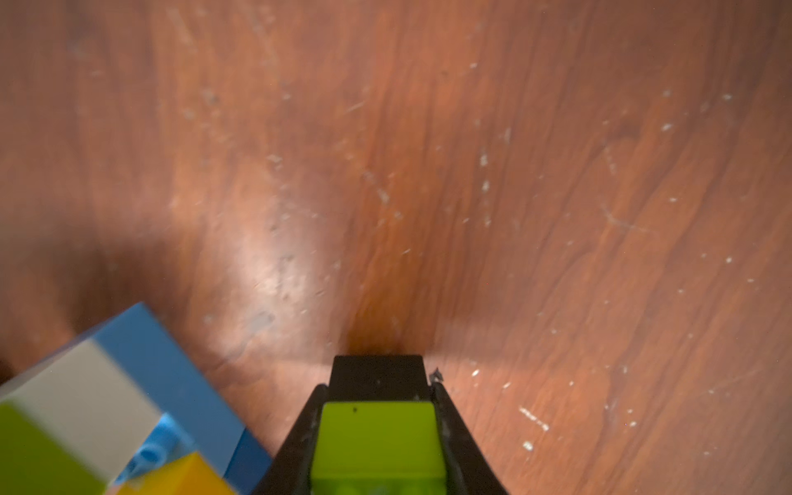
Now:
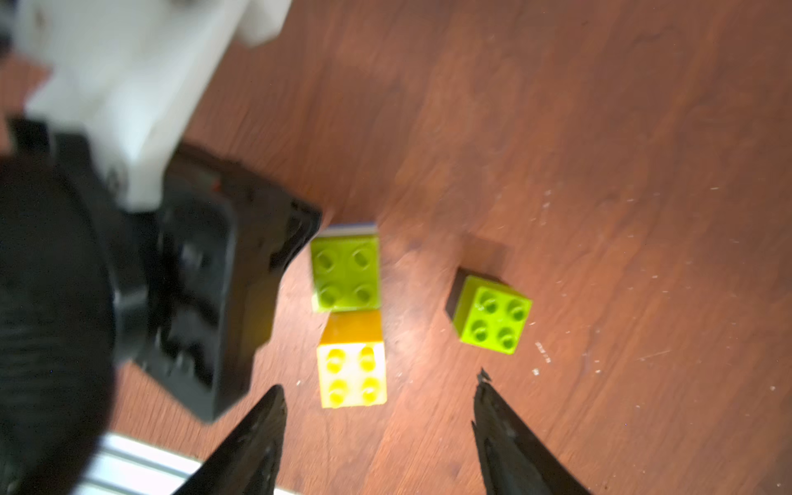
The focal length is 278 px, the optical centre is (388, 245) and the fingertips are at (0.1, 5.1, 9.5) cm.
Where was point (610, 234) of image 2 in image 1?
[627, 207]
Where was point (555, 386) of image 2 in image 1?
[565, 456]
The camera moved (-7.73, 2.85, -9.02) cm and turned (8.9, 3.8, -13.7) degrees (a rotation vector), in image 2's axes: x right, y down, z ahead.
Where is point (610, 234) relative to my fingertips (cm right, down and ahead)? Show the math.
Match in image 1: (627, 207)
Lens distortion: small
Corrected for the turn = (627, 207) rotated by (-8.9, -3.8, 13.7) degrees = (595, 304)
Shift in y = 304 - 234 = 70 px
Pixels from centre = 304 - 245 = 59 px
Depth = (focal length × move down - pixels from centre × move ahead) / shift = (278 × 2.85 - 59 × (-9.02)) / 70 = (792.3 - (-532.18)) / 70 = 1324.48 / 70 = 18.9 cm
Right of the camera = (x - centre x) × depth / focal length = (610 - 388) × 18.9 / 278 = 15.1 cm
Down from the camera = (y - centre y) × depth / focal length = (234 - 245) × 18.9 / 278 = -0.7 cm
From the fingertips = (right, down, depth) - fingertips = (15.1, -0.7, 18.9) - (0.1, 5.1, 9.5) = (15.0, -5.8, 9.4) cm
Would closing now pinch that exact spot? no
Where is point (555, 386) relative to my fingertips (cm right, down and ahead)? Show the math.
Match in image 1: (565, 456)
Lens distortion: small
Corrected for the turn = (565, 456) rotated by (-8.9, -3.8, 13.7) degrees = (500, 565)
Shift in y = 565 - 386 = 179 px
Pixels from centre = 565 - 245 = 320 px
Depth = (focal length × move down - pixels from centre × move ahead) / shift = (278 × 2.85 - 320 × (-9.02)) / 179 = (792.3 - (-2886.4)) / 179 = 3678.7 / 179 = 20.6 cm
Right of the camera ≈ 12.5 cm
Down from the camera ≈ 9.8 cm
From the fingertips = (right, down, depth) - fingertips = (12.5, 9.8, 20.6) - (0.1, 5.1, 9.5) = (12.4, 4.7, 11.1) cm
Would closing now pinch that exact spot? no
